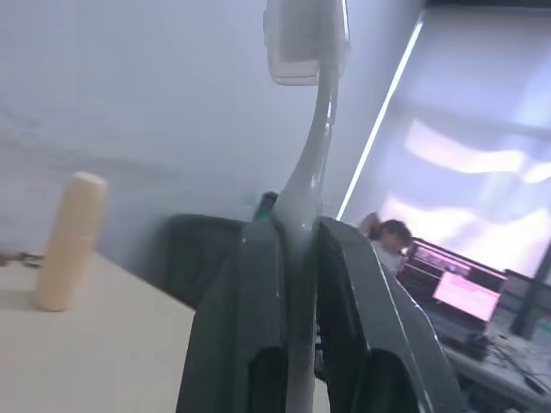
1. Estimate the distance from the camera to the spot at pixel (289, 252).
88 millimetres.
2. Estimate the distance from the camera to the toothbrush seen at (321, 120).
113 millimetres.
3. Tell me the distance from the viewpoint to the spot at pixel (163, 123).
877 millimetres.
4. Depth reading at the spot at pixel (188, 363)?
64 millimetres.
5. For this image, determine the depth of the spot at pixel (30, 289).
541 millimetres.
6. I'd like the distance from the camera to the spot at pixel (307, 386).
93 millimetres.
